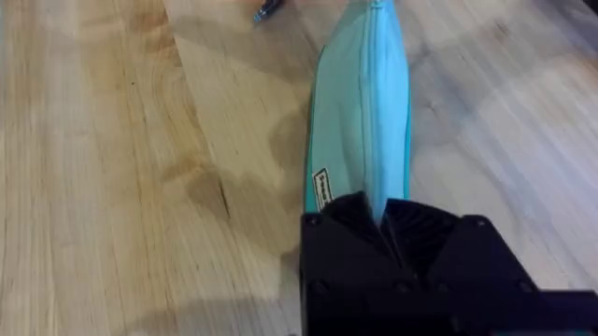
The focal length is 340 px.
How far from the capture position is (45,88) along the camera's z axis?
0.334 m

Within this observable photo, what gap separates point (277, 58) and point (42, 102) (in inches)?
9.12

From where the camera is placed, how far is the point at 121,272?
263 millimetres

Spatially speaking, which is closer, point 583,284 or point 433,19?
point 583,284

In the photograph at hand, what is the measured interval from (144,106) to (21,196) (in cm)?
12.6

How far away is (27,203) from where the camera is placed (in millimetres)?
285

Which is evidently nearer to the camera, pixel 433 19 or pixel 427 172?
pixel 427 172

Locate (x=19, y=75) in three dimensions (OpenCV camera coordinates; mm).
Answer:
(-277, -96, 340)

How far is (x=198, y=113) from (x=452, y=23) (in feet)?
0.948

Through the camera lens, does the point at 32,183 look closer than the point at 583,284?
No

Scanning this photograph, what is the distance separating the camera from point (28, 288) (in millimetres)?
258

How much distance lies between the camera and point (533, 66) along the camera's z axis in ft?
1.145

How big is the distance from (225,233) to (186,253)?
3.3 centimetres

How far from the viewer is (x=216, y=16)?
1.231ft

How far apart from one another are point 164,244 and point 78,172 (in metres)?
0.106

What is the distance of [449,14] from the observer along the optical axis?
14.89 inches

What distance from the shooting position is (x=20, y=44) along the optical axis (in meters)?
0.357

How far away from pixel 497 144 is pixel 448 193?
7.3 cm

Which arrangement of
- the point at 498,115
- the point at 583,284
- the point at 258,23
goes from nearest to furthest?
the point at 583,284 < the point at 498,115 < the point at 258,23

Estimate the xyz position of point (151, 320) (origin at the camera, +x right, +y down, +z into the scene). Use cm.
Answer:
(-10.6, 10.9, 24.9)

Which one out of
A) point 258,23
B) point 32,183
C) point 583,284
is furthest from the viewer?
point 258,23

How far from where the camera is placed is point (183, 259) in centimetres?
26.7

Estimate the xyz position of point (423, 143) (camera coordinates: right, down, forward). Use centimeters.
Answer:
(11.6, -2.6, 31.1)
